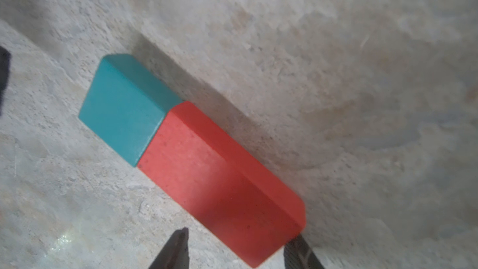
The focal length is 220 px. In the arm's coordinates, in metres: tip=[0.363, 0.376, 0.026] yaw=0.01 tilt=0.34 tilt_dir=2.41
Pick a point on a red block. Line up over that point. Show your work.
Red block: at (222, 184)
Where the gripper would land: (236, 237)
Error right in the image ~ -0.003 m
Error up in the image ~ 0.029 m
Image right, in the arm's axes = (cos(yaw), sin(yaw)) = (cos(0.01), sin(0.01)) = (1.000, 0.010)
Image up, in the arm's axes = (-sin(yaw), cos(yaw)) = (-0.010, 1.000)
Move = error right * image right + error up * image up = -0.003 * (1.000, 0.010) + 0.029 * (-0.010, 1.000) = (-0.003, 0.029) m
Target = tip + move = (0.363, 0.376) + (-0.003, 0.029) = (0.360, 0.405) m
Length of the move = sqrt((-0.003)**2 + 0.029**2) = 0.029 m
Lined up already (within 0.02 m)? 0.029 >= 0.02, so no
